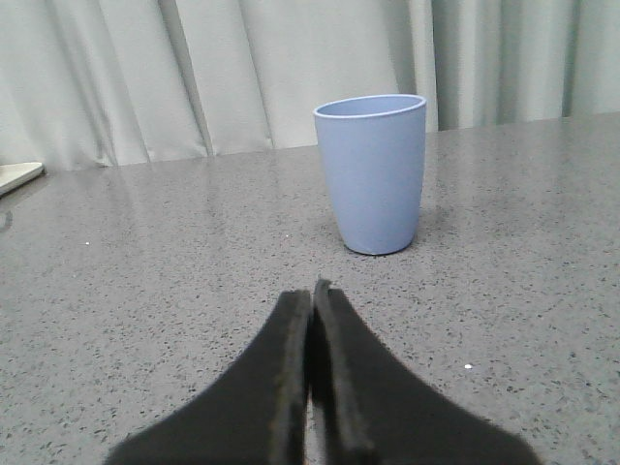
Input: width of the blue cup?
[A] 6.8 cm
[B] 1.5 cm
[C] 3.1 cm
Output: A
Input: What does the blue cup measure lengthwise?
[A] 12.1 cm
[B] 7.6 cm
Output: A
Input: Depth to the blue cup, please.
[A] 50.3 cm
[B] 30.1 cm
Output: B
